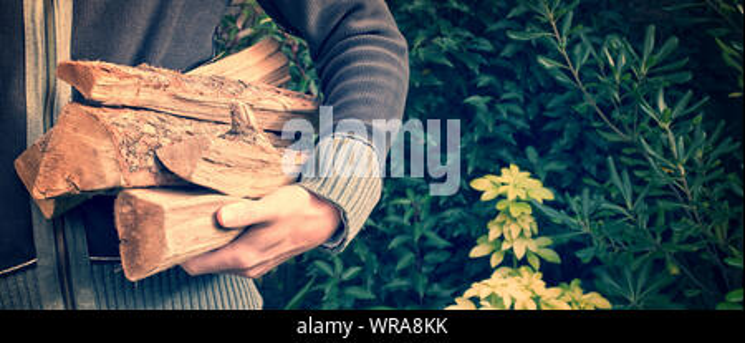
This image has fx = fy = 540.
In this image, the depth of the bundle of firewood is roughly 44.0 centimetres.
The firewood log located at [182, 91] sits 47.4 centimetres from the camera.
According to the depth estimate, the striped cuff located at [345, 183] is 49.1 centimetres from the camera.
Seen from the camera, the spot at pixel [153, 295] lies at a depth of 54.0 centimetres.
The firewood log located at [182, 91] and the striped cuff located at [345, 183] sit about 16.2 centimetres from each other.
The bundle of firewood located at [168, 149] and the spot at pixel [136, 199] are 4.9 centimetres apart.
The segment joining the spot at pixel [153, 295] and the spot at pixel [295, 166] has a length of 19.5 centimetres.
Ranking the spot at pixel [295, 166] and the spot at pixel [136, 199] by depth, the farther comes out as the spot at pixel [295, 166].
